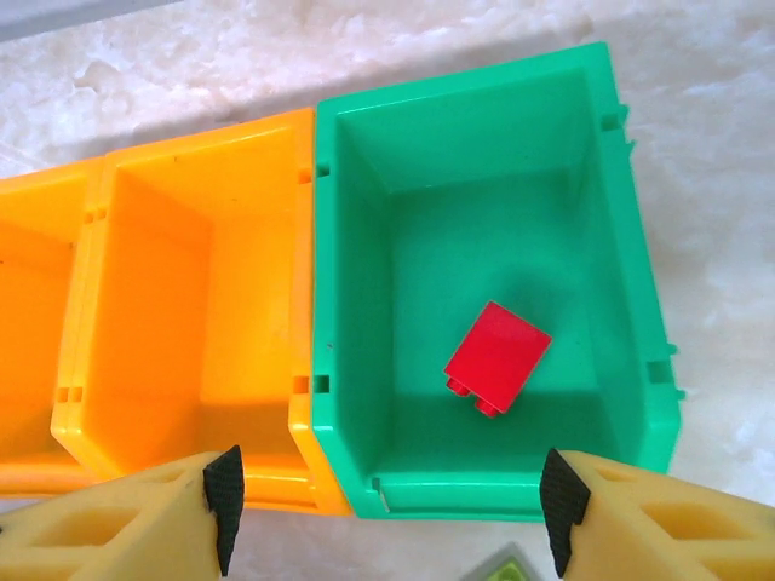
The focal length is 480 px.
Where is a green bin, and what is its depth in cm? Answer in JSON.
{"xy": [484, 157], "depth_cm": 23.9}
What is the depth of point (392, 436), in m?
0.24
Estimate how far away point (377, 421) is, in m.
0.22
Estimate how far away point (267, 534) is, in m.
0.26
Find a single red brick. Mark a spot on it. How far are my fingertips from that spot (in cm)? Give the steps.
Where the fingertips would meet: at (390, 475), depth ≈ 9.3 cm
Single red brick: at (497, 358), depth ≈ 20.6 cm
Ahead = object depth - fingertip depth = 20.6 - 9.3 = 11.3 cm
Right of the fingertips ≈ 4.7 cm
Down from the fingertips ≈ -0.8 cm
Total distance = √(ahead² + right² + down²) = √(11.3² + 4.7² + (-0.8)²) = 12.3 cm
